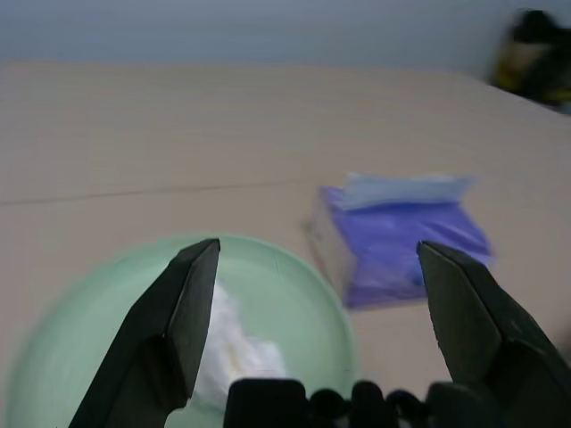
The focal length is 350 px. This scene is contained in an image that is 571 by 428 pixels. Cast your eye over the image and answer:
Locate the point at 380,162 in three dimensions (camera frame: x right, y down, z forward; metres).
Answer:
(0.131, -0.076, 0.489)

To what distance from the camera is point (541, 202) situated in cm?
43.7

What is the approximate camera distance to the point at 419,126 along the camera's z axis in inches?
24.51

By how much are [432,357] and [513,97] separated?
2.812 feet

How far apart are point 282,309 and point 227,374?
0.072 metres

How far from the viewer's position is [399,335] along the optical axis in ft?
0.841

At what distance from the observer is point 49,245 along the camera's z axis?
30.0 centimetres

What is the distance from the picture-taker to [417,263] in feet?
0.820

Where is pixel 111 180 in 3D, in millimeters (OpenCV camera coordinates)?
(-197, -41, 393)

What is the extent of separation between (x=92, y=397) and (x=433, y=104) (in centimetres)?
81.1

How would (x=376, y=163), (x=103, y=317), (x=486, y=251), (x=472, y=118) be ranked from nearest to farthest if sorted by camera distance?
(x=103, y=317), (x=486, y=251), (x=376, y=163), (x=472, y=118)

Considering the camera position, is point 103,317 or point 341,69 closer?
point 103,317

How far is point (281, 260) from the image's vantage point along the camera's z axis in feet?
0.885

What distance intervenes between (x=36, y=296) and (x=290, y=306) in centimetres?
18.7

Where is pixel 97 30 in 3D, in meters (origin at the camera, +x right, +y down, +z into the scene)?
(-0.432, -0.428, 0.792)

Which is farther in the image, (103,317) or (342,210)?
(342,210)

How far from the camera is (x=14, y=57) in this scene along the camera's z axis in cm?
78.0

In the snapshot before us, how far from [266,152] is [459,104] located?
1.696 feet

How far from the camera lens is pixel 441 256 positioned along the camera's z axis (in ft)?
0.334

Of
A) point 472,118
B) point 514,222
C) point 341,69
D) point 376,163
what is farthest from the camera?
point 341,69

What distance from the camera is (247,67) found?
34.11 inches

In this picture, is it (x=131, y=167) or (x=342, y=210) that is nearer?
(x=342, y=210)

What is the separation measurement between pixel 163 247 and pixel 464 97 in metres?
0.806
